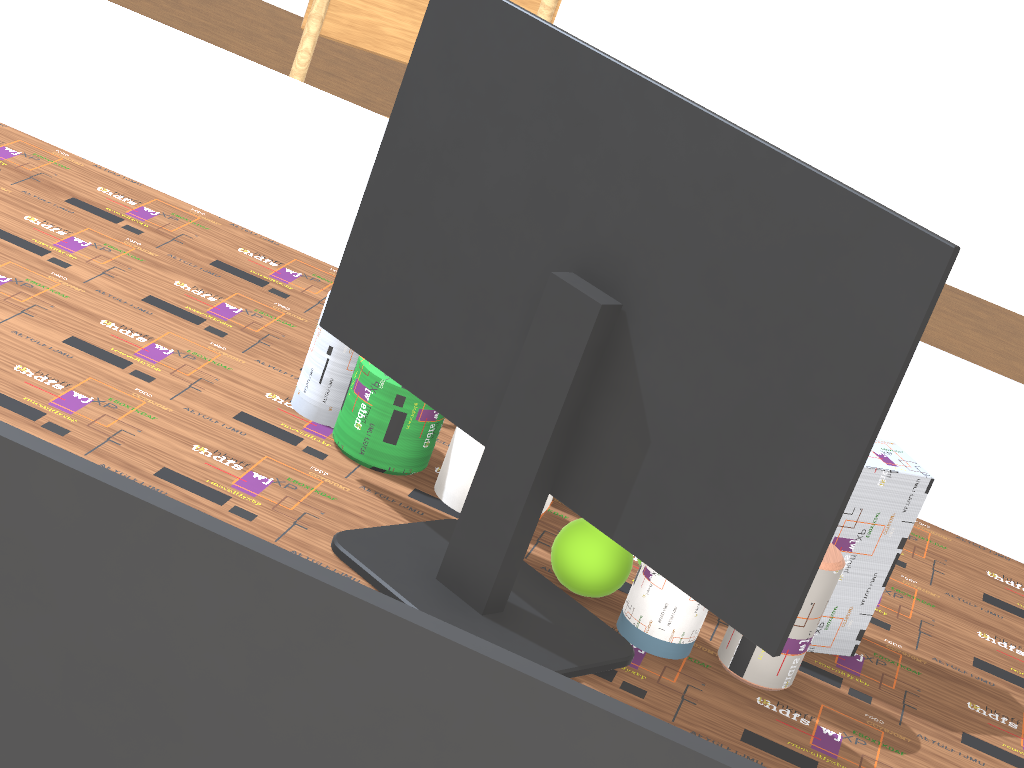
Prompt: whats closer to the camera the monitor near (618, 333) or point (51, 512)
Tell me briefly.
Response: Point (51, 512), it seems.

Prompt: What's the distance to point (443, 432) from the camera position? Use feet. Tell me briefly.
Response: 6.7 feet or so.

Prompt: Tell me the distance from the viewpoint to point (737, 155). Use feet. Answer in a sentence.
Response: Its depth is about 5.1 feet.

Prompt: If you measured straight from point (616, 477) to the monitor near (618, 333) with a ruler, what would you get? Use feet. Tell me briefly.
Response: About 0.4 feet, straight-line.

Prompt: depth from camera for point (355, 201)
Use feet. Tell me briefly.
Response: 7.9 feet.

